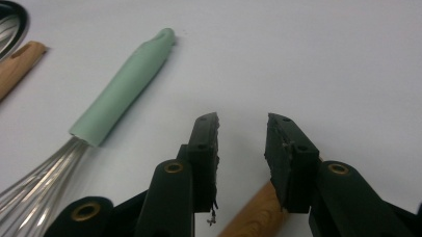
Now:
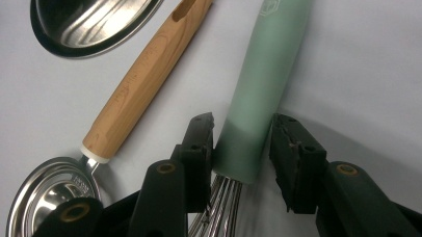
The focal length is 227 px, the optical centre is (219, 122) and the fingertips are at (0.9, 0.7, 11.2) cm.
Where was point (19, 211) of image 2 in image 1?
out of view
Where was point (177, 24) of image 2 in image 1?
[13, 60]
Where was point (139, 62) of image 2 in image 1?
out of view
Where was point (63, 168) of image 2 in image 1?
out of view
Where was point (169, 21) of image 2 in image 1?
[8, 59]
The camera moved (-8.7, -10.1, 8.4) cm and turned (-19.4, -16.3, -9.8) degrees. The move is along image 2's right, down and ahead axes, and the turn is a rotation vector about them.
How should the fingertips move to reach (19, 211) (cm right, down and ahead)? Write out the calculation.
Same point in image 1: out of view, so can't triangulate
Estimated depth ≈ 14.4 cm
Right of the camera ≈ -12.9 cm
Down from the camera ≈ 5.7 cm
Offset = (right, down, depth) - fingertips = (-12.9, 5.7, 14.4) - (0.9, 0.7, 11.2) = (-13.8, 5.0, 3.2) cm
If I closed now, would that point be between the fingertips? no
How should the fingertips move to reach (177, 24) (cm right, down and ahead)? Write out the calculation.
Same point in image 1: (13, 60)
Lens distortion: small
Without the rotation = (13, 60) rotated by (19.4, 16.3, 9.8) degrees = (104, -43)
Parallax in x = 104 - 177 = -73 px
Pixels from centre = 104 - 219 = -115 px
Depth = (focal length · move right - pixels from centre · move ahead) / parallax = (227 · (-8.7) - (-115) · 8.4) / (-73) = (-1974.9 - (-966)) / (-73) = -1008.9 / (-73) = 13.8 cm
Right of the camera = (x - centre x) · depth / focal length = (177 - 219) · 13.8 / 227 = -2.6 cm
Down from the camera = (y - centre y) · depth / focal length = (24 - 122) · 13.8 / 227 = -6.0 cm
Offset = (right, down, depth) - fingertips = (-2.6, -6.0, 13.8) - (0.9, 0.7, 11.2) = (-3.5, -6.7, 2.6) cm
If I closed now, would that point be between the fingertips? no
